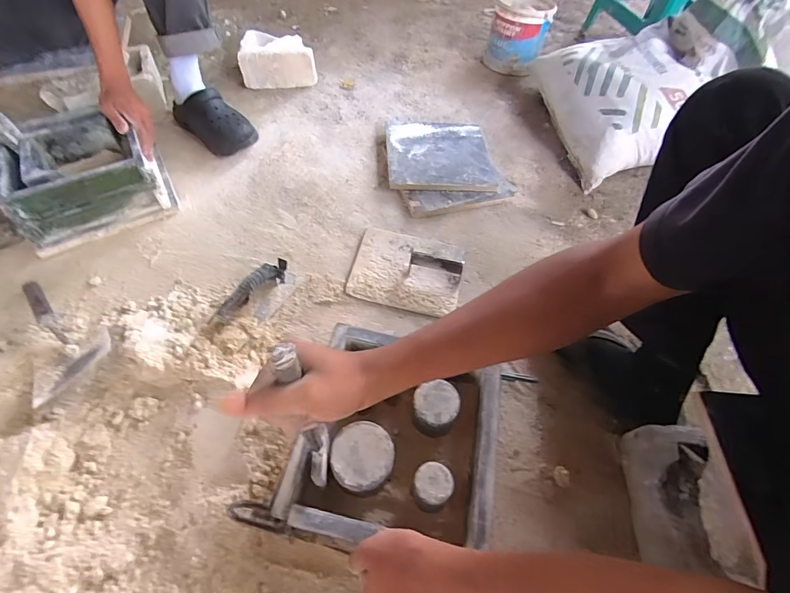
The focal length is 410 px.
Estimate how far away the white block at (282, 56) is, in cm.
117.2
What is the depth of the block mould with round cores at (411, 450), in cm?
51.4
